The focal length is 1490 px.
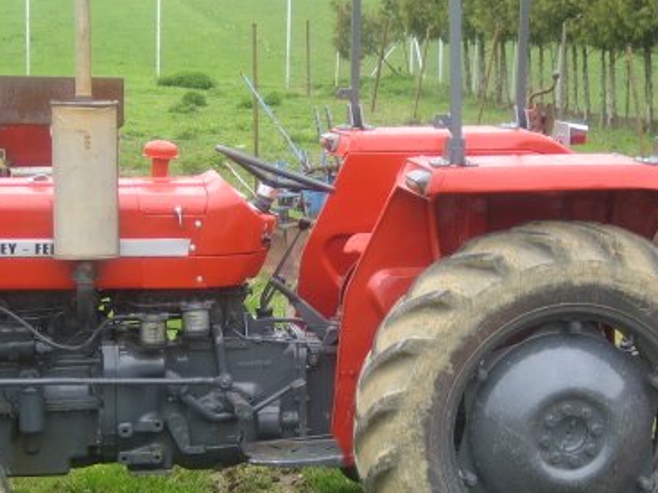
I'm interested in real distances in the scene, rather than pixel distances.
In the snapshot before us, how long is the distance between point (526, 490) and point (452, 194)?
0.93 metres

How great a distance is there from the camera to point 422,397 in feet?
14.2

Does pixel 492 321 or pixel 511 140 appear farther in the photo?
pixel 511 140

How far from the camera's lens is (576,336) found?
180 inches

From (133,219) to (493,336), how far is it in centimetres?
122

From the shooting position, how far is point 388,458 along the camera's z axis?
170 inches

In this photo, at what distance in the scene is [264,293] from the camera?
541 centimetres

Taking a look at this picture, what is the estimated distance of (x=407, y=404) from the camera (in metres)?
4.32

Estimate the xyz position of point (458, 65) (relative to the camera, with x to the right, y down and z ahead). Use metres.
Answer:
(0.37, -0.52, 4.26)

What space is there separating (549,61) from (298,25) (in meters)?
11.0

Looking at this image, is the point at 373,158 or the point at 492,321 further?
the point at 373,158

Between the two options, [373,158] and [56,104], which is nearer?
[56,104]

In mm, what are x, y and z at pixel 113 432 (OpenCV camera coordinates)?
(-700, 607, 4845)

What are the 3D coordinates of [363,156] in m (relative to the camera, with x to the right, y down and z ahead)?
(0.12, -0.31, 5.22)

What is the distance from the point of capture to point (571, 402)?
448 centimetres

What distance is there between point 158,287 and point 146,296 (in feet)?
0.29

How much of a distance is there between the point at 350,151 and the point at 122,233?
908mm

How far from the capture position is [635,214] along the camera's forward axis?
4.81 meters

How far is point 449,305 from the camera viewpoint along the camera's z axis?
432cm

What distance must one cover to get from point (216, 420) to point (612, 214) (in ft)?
4.75

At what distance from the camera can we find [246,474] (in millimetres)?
6219
